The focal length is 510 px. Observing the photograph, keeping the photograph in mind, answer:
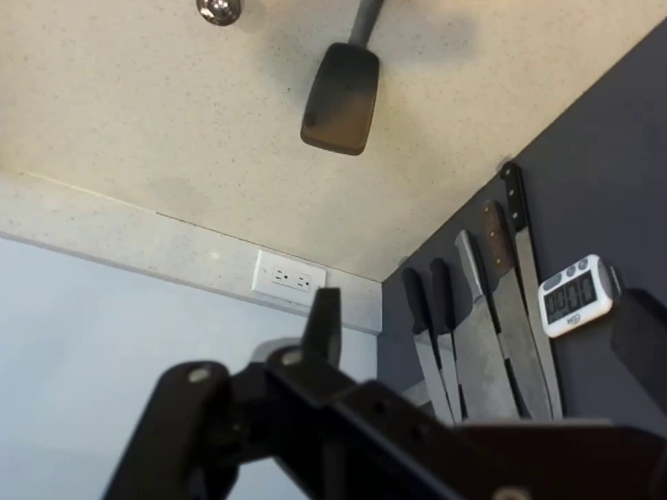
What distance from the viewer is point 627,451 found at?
0.084 metres

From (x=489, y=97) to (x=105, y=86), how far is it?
1.475 ft

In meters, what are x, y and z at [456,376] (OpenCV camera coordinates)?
(0.155, 0.159, 0.630)

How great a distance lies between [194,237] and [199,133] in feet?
0.650

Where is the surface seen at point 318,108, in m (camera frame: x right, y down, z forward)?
(-0.016, -0.156, 0.568)

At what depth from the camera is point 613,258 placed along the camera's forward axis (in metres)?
0.467

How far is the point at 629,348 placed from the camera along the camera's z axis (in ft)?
0.469

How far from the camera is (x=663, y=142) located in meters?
0.454

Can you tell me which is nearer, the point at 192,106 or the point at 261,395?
the point at 261,395

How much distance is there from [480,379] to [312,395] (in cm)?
52.8

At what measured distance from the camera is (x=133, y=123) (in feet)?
2.180

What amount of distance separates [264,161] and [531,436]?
25.38 inches

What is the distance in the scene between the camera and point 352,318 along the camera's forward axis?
86.7cm

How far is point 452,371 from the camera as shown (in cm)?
64.0

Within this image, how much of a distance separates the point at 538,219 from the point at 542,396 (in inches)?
8.20

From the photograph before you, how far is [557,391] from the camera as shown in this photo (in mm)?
475

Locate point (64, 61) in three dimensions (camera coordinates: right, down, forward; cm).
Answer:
(-29.7, -21.0, 59.9)

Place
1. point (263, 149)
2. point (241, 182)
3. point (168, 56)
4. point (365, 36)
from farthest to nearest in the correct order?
point (241, 182), point (263, 149), point (168, 56), point (365, 36)

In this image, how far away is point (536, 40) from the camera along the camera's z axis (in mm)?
528

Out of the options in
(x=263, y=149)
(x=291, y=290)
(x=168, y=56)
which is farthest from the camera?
(x=291, y=290)

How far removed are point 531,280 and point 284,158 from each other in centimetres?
35.7

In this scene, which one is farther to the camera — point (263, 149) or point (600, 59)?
point (263, 149)

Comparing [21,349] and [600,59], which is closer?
[600,59]
